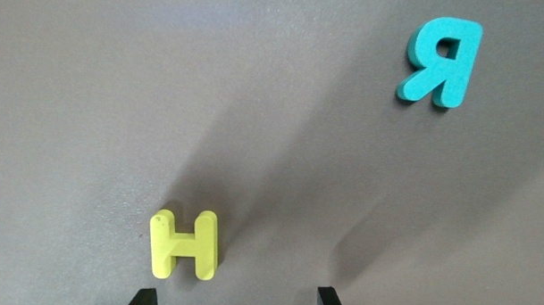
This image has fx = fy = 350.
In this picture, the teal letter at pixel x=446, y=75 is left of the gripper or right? right
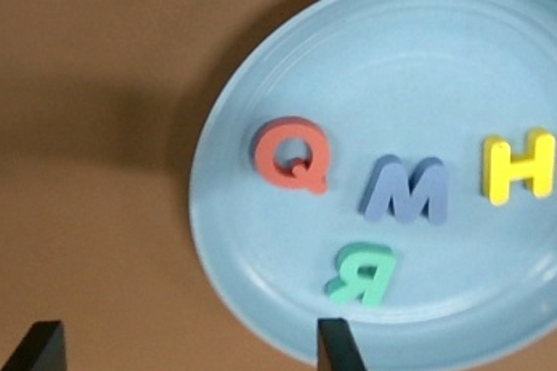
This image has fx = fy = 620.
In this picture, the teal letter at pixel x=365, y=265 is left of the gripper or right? right
